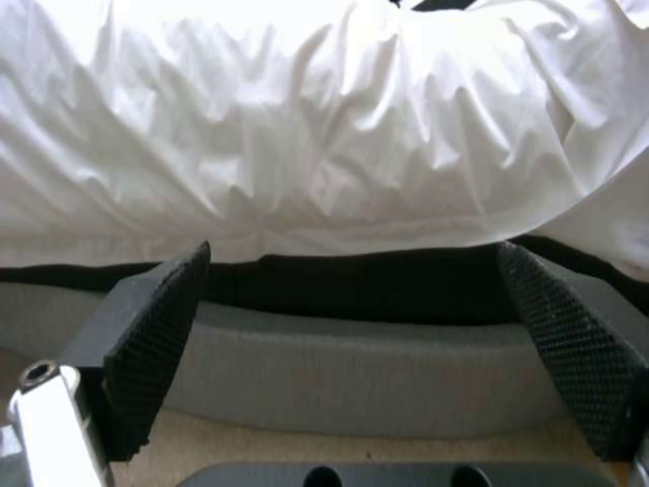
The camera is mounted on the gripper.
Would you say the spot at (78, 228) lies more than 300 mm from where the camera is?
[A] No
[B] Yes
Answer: B
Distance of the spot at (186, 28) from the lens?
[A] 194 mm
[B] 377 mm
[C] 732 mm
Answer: B
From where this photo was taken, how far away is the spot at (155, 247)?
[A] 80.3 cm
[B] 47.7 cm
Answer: B
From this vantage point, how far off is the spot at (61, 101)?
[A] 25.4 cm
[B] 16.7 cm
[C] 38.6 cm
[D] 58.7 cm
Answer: C
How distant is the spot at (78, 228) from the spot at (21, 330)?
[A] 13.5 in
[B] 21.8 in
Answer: A
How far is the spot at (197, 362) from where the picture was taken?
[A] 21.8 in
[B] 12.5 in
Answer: A
